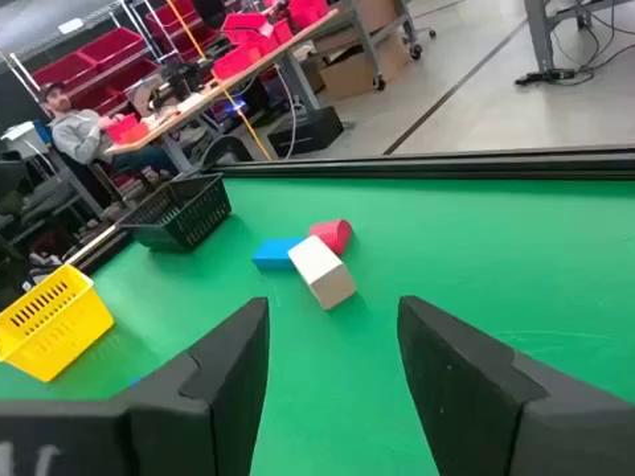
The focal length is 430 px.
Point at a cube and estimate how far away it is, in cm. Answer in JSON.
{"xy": [322, 270], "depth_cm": 32.5}
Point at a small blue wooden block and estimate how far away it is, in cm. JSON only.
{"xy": [271, 258], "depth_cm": 40.6}
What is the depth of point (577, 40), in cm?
239.8
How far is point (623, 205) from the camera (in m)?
0.271
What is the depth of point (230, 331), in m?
0.083
